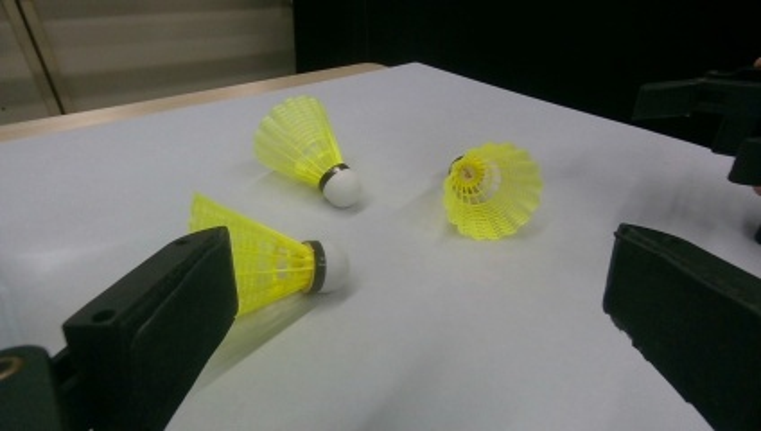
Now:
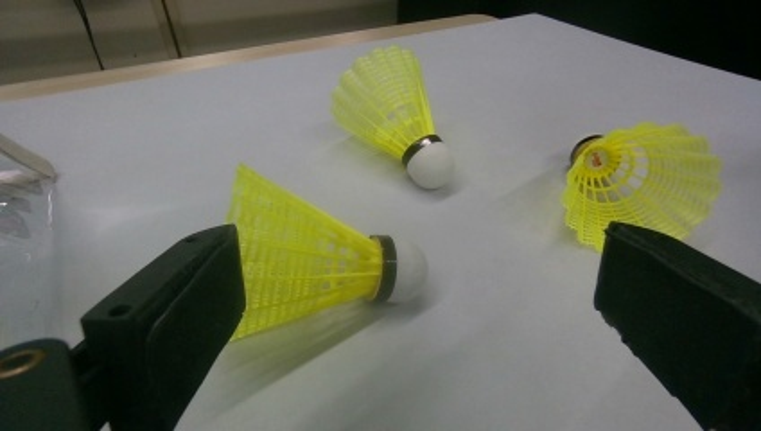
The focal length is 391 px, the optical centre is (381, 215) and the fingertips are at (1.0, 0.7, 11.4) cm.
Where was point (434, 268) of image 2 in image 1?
[354, 263]
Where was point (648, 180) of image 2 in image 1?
[502, 184]
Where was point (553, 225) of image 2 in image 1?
[441, 224]
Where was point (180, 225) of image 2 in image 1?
[128, 257]
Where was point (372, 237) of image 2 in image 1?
[304, 243]
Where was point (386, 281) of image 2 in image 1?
[318, 274]
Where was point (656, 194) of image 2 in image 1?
[508, 194]
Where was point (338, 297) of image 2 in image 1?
[282, 289]
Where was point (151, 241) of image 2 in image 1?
[100, 274]
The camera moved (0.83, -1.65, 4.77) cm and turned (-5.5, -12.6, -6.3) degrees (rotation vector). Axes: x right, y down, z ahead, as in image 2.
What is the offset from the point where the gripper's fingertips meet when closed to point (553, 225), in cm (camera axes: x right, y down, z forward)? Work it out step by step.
Match in image 1: (441, 224)
Lens distortion: small
With the camera's turn undone = (441, 224) rotated by (5.5, 12.6, 6.3) degrees = (534, 198)
Parallax in y = 198 - 225 = -27 px
Pixels from centre = 198 - 215 = -17 px
Depth = (focal length * move down - pixels from centre * move ahead) / parallax = (391 * (-1.65) - (-17) * 4.77) / (-27) = (-645.15 - (-81.09)) / (-27) = -564.06 / (-27) = 20.9 cm
Right of the camera = (x - centre x) * depth / focal length = (553 - 381) * 20.9 / 391 = 9.2 cm
Down from the camera = (y - centre y) * depth / focal length = (225 - 215) * 20.9 / 391 = 0.5 cm
From the fingertips = (right, down, depth) - fingertips = (9.2, 0.5, 20.9) - (1.0, 0.7, 11.4) = (8.2, -0.2, 9.5) cm
Between the fingers? no
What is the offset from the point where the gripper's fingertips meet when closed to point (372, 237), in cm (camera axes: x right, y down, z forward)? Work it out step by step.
Match in image 1: (304, 243)
Lens distortion: small
With the camera's turn undone = (304, 243) rotated by (5.5, 12.6, 6.3) degrees = (390, 201)
Parallax in y = 201 - 237 = -36 px
Pixels from centre = 201 - 215 = -14 px
Depth = (focal length * move down - pixels from centre * move ahead) / parallax = (391 * (-1.65) - (-14) * 4.77) / (-36) = (-645.15 - (-66.78)) / (-36) = -578.37 / (-36) = 16.1 cm
Right of the camera = (x - centre x) * depth / focal length = (372 - 381) * 16.1 / 391 = -0.4 cm
Down from the camera = (y - centre y) * depth / focal length = (237 - 215) * 16.1 / 391 = 0.9 cm
From the fingertips = (right, down, depth) - fingertips = (-0.4, 0.9, 16.1) - (1.0, 0.7, 11.4) = (-1.4, 0.2, 4.7) cm
Between the fingers? no
